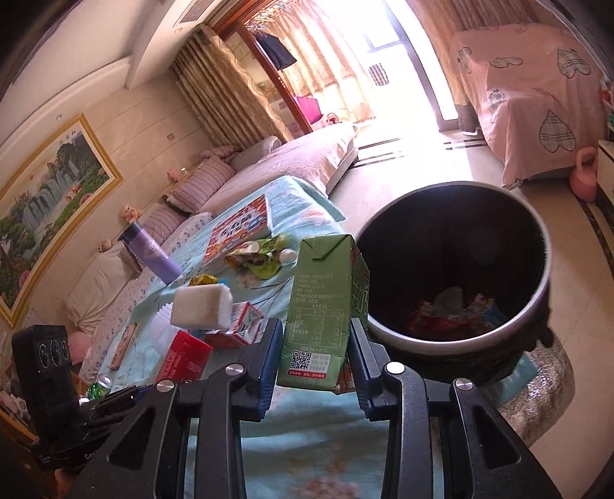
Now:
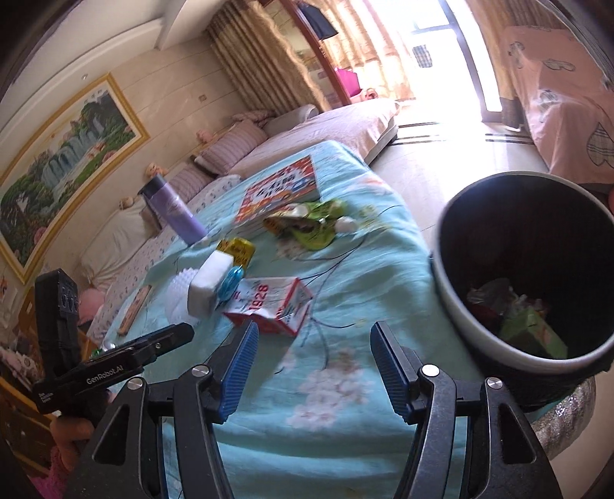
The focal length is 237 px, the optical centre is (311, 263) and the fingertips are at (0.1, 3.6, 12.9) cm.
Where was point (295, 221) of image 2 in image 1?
[249, 257]
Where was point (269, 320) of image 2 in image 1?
[230, 337]
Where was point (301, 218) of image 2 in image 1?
[253, 254]
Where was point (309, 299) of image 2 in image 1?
[260, 318]
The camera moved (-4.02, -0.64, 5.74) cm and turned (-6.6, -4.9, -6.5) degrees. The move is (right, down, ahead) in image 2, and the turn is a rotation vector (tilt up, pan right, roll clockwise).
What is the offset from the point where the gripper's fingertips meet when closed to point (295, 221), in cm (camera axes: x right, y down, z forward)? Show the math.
Same point in image 1: (249, 257)
Lens distortion: too large to triangulate
Depth by eye ≈ 30.8 cm
Right of the camera = (x - centre x) * depth / focal length = (295 - 311) * 30.8 / 237 = -2.1 cm
Down from the camera = (y - centre y) * depth / focal length = (221 - 263) * 30.8 / 237 = -5.5 cm
From the fingertips = (right, down, depth) - fingertips = (-2.1, -5.5, 30.8) - (0.1, 3.6, 12.9) = (-2.2, -9.1, 17.9) cm
Would closing now pinch that exact spot? no
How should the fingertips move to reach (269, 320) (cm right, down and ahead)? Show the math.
Same point in image 1: (230, 337)
Lens distortion: too large to triangulate
Depth by eye ≈ 19.9 cm
Right of the camera ≈ -3.7 cm
Down from the camera ≈ 5.0 cm
From the fingertips = (right, down, depth) - fingertips = (-3.7, 5.0, 19.9) - (0.1, 3.6, 12.9) = (-3.8, 1.4, 7.0) cm
Would closing now pinch that exact spot? no
